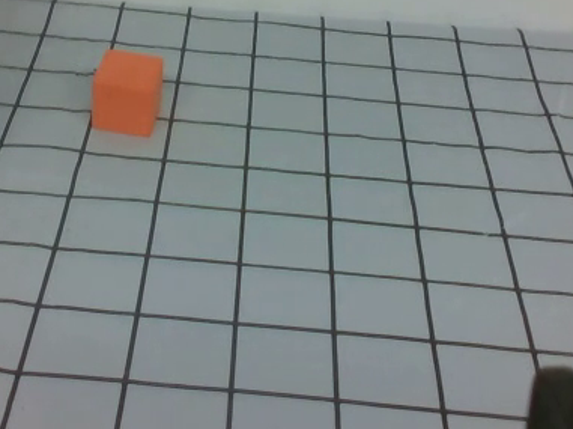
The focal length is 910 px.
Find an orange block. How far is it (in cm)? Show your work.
Location: (125, 101)
Edges: (120, 131), (133, 54)
Span in the image = √((133 − 120)² + (131 − 54)²) = 78 px
Real span ≈ 4.5 cm
Distance from the camera = focal length × real span / span in the image = 910 × 4.5 / 78 = 52.5 cm
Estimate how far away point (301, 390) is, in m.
0.40
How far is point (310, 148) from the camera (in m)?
0.53
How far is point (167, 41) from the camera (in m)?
0.60
